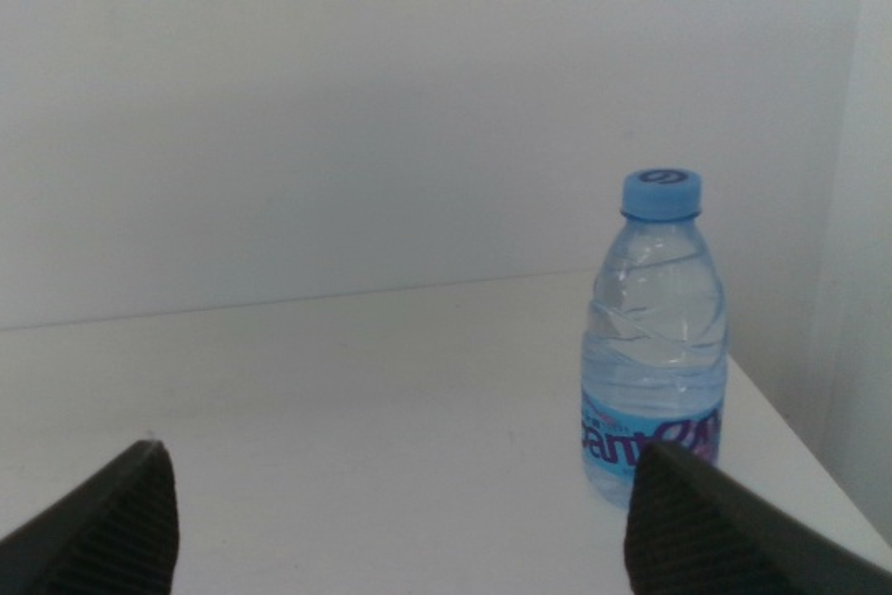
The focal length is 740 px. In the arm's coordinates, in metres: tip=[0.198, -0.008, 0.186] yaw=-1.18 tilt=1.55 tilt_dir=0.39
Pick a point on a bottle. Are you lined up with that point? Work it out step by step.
Bottle: pixel (654, 336)
Where the gripper would land if lowered straight down: below the image
Offset right in the image ≈ 0.116 m
Offset up in the image ≈ 0.211 m
Image right, in the arm's axes = (cos(yaw), sin(yaw)) = (cos(-1.18), sin(-1.18)) = (0.381, -0.925)
Image up, in the arm's axes = (-sin(yaw), cos(yaw)) = (0.925, 0.381)
Move = offset right * image right + offset up * image up = 0.116 * (0.381, -0.925) + 0.211 * (0.925, 0.381) = (0.239, -0.027) m
Target = tip + move = (0.198, -0.008) + (0.239, -0.027) = (0.437, -0.035) m
Length of the move = sqrt(0.239^2 + (-0.027)^2) = 0.241 m
Lined up (within 0.02 m)? 0.241 >= 0.02, so no
